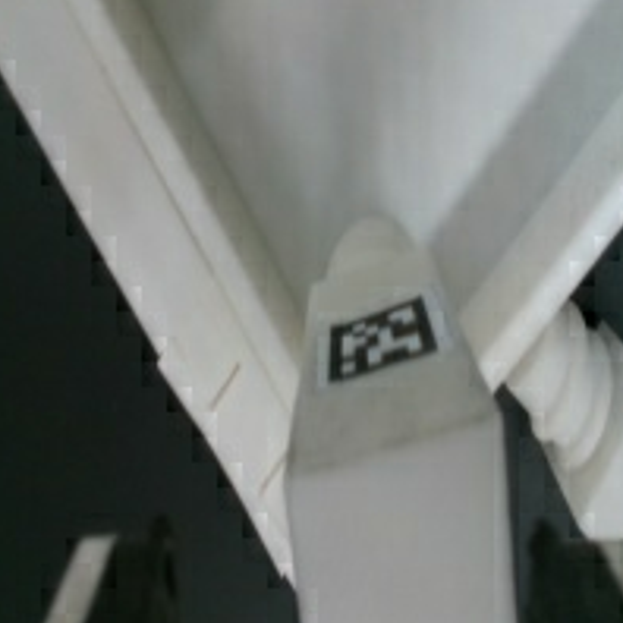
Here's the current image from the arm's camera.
What is the distance between the spot at pixel (498,530) and the leg at (391,432), measured point to point?
1.6 cm
Tell which is farther away: the leg at (391,432) or the spot at pixel (174,83).
[1] the spot at pixel (174,83) [2] the leg at (391,432)
[1] the spot at pixel (174,83)
What depth would a depth sensor at the camera report for the spot at pixel (92,353)?
[1] 17.5 cm [2] 8.6 cm
[1] 17.5 cm
Which is further into the scene, the spot at pixel (401,92) or the spot at pixel (498,530)?
[1] the spot at pixel (498,530) [2] the spot at pixel (401,92)
[2] the spot at pixel (401,92)
So how far away from us is the spot at pixel (558,146) in this picture?
[1] 14.9 cm [2] 8.2 cm [3] 27.0 cm
[1] 14.9 cm
Which one is closer up, the spot at pixel (187,621) or the spot at pixel (328,14)?
[1] the spot at pixel (328,14) [2] the spot at pixel (187,621)
[1] the spot at pixel (328,14)
